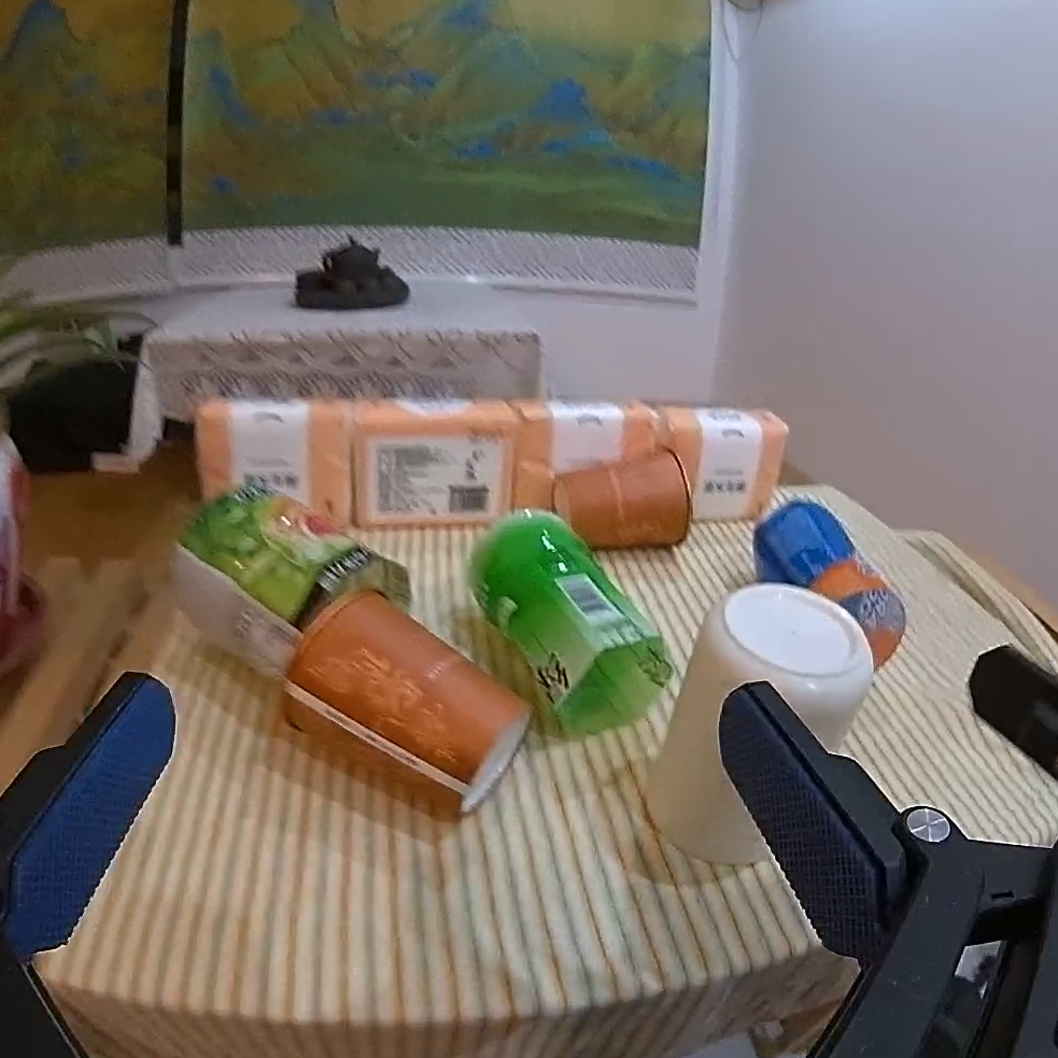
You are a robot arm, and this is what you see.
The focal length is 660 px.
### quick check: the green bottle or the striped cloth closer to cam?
The striped cloth

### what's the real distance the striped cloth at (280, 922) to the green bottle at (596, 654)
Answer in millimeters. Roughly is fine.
166 mm

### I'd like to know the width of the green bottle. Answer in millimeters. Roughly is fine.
55 mm

